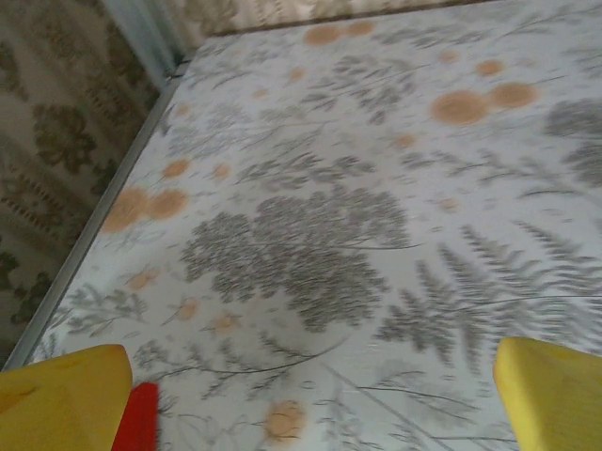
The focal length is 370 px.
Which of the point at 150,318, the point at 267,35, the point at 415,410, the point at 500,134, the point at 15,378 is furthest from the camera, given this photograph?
the point at 267,35

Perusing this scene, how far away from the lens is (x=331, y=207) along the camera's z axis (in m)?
0.256

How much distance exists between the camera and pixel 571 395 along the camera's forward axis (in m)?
0.068

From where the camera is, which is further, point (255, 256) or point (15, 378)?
point (255, 256)

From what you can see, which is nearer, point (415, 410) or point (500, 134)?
point (415, 410)

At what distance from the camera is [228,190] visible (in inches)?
11.29

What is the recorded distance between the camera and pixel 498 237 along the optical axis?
0.711 feet

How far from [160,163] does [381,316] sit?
0.232 m

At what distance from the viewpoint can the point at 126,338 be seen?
23.2 cm

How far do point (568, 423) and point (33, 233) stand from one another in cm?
38.5

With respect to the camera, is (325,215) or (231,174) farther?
(231,174)

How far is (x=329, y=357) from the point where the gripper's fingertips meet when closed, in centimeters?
11.2

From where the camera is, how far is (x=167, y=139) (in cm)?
34.1

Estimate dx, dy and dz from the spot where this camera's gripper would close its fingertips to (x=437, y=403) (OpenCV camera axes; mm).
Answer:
(63, 51, 82)

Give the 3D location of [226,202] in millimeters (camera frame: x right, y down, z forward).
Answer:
(-59, -18, 280)

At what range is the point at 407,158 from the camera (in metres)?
0.266

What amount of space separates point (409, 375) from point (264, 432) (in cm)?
7.9

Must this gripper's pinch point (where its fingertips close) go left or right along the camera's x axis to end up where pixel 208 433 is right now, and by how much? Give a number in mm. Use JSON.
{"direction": "left", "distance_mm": 52}

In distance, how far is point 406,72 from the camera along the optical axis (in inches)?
12.63

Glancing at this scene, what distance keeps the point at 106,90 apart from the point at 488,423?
45.0cm

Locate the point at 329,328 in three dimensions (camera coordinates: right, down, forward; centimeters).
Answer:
(1.4, 5.8, 20.8)

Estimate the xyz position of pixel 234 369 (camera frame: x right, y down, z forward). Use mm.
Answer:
(-39, 81, 206)

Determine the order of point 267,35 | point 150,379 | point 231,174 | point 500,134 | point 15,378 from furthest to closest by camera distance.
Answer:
1. point 267,35
2. point 231,174
3. point 500,134
4. point 150,379
5. point 15,378

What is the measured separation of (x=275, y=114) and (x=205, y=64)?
0.454 ft

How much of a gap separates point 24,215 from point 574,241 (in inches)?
16.11

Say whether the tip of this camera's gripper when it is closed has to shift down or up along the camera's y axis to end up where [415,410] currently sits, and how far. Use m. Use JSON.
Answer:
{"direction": "down", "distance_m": 0.055}

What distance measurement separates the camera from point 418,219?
0.773ft
